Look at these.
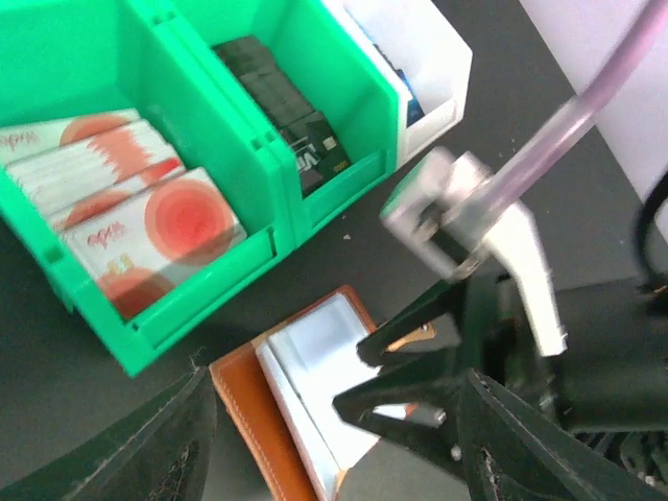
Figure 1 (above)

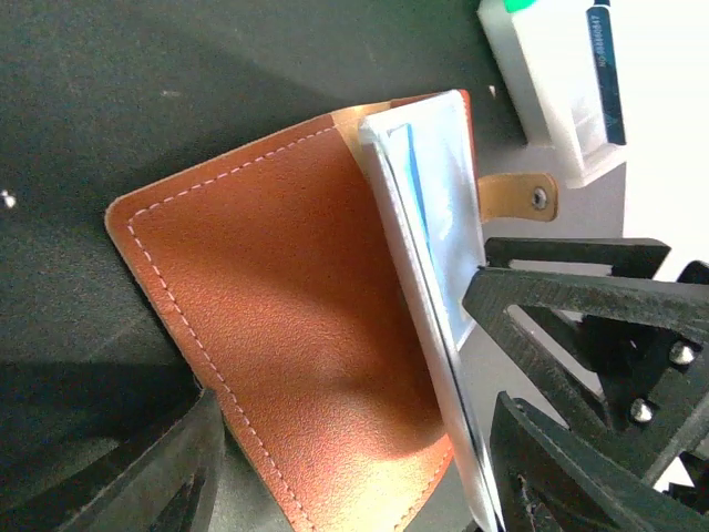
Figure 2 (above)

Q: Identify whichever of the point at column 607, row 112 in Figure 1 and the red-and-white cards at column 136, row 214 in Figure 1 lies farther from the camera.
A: The point at column 607, row 112 in Figure 1
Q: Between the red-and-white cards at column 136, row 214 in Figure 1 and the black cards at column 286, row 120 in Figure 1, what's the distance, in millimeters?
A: ~139 millimeters
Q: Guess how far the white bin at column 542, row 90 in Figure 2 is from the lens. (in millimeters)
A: ~193 millimeters
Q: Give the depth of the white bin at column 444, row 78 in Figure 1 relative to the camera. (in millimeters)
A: ~380 millimeters
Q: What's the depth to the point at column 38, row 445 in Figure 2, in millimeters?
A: ~73 millimeters
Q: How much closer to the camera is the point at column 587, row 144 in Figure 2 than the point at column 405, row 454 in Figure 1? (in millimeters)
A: 61 millimeters
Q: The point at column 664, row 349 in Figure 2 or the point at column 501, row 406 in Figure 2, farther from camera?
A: The point at column 664, row 349 in Figure 2
